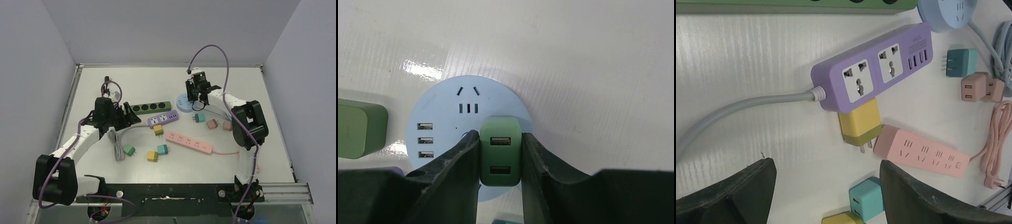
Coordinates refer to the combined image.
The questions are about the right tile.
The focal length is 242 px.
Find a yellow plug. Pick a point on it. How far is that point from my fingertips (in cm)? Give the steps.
Where the fingertips would meet: pixel (826, 162), depth ≈ 15.0 cm
Yellow plug: pixel (861, 123), depth ≈ 25.5 cm
Ahead = object depth − fingertip depth = 25.5 − 15.0 = 10.5 cm
Right of the fingertips ≈ 3.4 cm
Down from the fingertips ≈ -3.0 cm
Total distance = √(ahead² + right² + down²) = √(10.5² + 3.4² + (-3.0)²) = 11.4 cm
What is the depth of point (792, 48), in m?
0.218
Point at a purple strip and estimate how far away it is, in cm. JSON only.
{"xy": [874, 66], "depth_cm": 24.3}
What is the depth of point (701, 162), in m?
0.193
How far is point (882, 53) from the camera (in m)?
0.251
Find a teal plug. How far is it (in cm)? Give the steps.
Location: (960, 61)
Edge pixels: (946, 62), (976, 62)
Size in the image = 976 − 946 = 30 px
True size ≈ 4.8 cm
Distance from the camera = focal length × true size / size in the image = 242 × 4.8 / 30 = 38.7 cm
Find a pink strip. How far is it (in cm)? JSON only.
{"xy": [922, 151], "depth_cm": 33.3}
